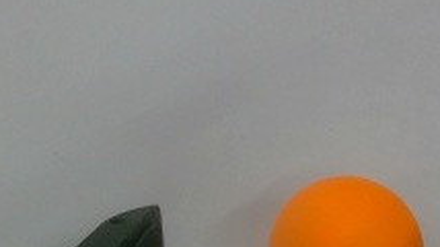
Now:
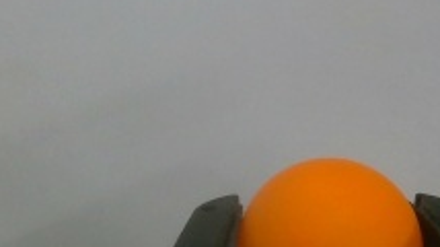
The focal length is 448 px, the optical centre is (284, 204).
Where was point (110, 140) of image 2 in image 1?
out of view
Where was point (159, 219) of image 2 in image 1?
out of view
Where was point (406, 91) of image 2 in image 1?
[395, 45]
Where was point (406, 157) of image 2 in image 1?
[398, 140]
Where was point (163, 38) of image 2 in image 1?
[35, 17]
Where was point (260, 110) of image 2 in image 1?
[170, 98]
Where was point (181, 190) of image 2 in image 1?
[33, 237]
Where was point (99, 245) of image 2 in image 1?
out of view
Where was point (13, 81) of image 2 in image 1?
out of view
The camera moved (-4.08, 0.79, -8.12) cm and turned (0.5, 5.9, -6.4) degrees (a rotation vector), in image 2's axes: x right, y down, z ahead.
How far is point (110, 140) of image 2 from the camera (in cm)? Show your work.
Same point in image 1: out of view, so can't triangulate
Estimated depth ≈ 20.7 cm
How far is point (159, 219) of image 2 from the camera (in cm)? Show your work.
Same point in image 1: out of view, so can't triangulate
Estimated depth ≈ 19.4 cm
